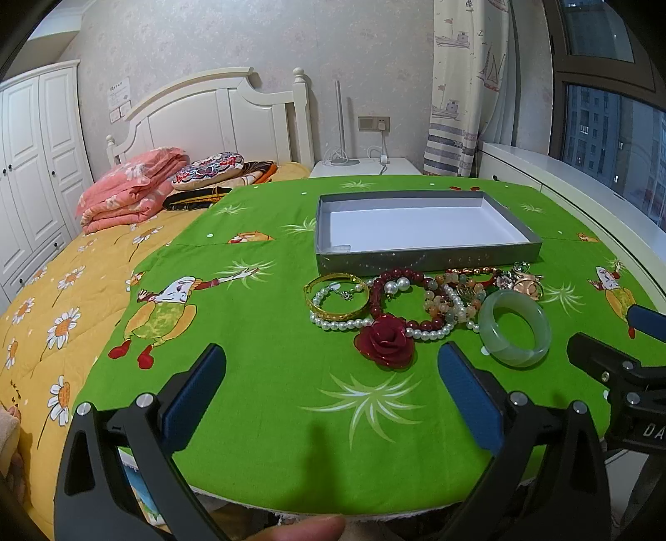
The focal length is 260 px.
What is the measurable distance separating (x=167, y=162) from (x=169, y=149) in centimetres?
11.1

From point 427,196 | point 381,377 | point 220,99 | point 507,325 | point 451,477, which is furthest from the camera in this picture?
point 220,99

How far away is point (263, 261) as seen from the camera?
12.43 inches

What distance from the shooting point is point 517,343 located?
183 millimetres

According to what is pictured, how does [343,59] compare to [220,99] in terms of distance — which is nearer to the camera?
[343,59]

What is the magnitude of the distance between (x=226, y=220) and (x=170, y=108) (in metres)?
1.425

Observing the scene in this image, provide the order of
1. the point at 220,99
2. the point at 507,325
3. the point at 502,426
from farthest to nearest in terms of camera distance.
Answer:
the point at 220,99 → the point at 507,325 → the point at 502,426

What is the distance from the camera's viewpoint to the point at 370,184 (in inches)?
20.17

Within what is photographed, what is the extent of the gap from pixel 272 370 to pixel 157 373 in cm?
11.7

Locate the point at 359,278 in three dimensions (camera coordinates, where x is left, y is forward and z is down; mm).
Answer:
(-29, 272, 4)

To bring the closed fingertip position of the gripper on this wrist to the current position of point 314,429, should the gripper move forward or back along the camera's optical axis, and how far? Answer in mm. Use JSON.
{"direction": "forward", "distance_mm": 21}

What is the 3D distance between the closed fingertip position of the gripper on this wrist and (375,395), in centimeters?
7.3

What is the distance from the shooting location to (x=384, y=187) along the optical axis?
19.50 inches

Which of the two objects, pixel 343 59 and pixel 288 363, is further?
pixel 343 59

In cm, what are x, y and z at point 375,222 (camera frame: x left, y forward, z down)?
(-6.3, 36.6, -7.6)

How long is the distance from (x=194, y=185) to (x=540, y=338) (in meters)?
1.214

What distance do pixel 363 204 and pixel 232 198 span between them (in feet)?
1.005

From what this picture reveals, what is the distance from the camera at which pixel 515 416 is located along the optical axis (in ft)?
0.181

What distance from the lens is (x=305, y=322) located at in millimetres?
232

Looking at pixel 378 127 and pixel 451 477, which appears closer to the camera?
pixel 451 477

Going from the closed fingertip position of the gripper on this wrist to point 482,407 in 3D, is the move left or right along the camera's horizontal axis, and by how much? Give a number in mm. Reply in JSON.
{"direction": "right", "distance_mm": 52}

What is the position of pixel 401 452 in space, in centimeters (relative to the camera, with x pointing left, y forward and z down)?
(-4.5, 13.2, 11.5)

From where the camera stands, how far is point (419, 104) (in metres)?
1.144

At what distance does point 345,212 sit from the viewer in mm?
398

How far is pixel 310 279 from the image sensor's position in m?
0.281

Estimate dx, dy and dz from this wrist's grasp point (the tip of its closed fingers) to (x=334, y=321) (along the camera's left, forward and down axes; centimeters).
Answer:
(-0.2, 9.3, 0.7)

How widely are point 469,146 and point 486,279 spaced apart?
81.3 cm
